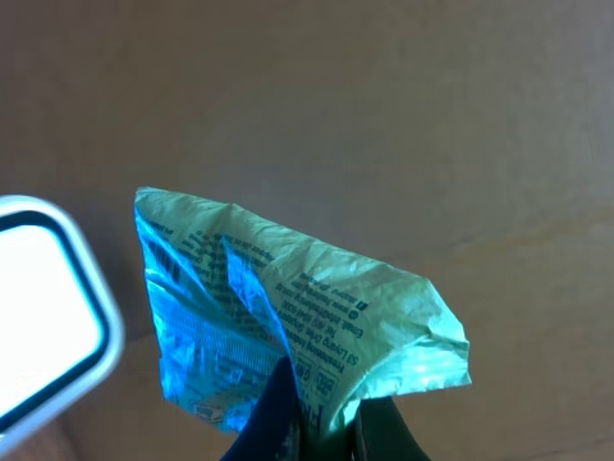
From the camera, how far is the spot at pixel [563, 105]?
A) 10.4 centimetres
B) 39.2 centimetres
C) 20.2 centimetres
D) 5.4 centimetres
C) 20.2 centimetres
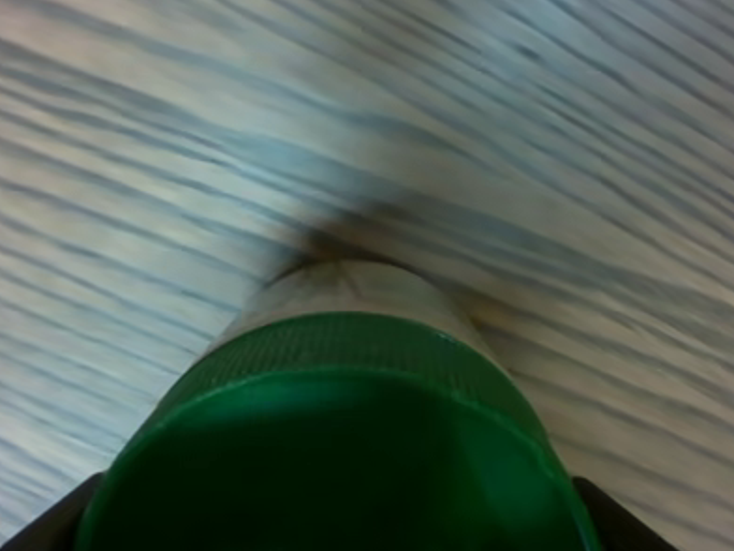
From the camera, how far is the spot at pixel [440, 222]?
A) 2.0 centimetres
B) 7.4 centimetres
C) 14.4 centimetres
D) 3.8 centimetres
C) 14.4 centimetres
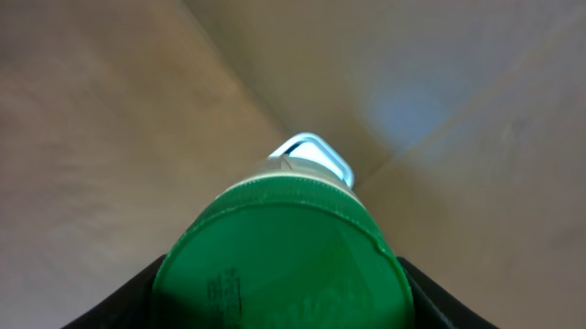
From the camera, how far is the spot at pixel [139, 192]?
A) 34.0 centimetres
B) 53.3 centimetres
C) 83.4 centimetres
A) 34.0 centimetres
